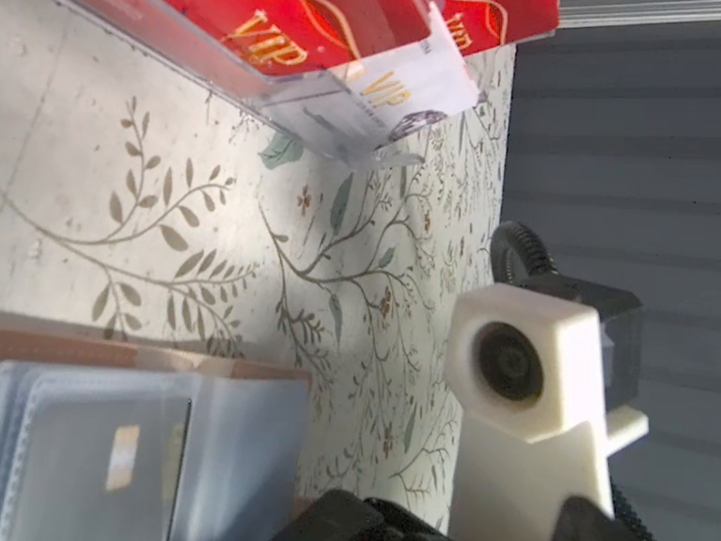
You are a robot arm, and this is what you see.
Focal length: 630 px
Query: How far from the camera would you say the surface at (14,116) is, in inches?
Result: Around 4.0 in
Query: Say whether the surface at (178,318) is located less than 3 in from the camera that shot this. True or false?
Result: False
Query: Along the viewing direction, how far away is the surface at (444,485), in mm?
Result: Around 545 mm
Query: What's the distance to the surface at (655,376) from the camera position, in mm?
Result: Around 747 mm
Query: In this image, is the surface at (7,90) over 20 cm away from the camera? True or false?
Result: False
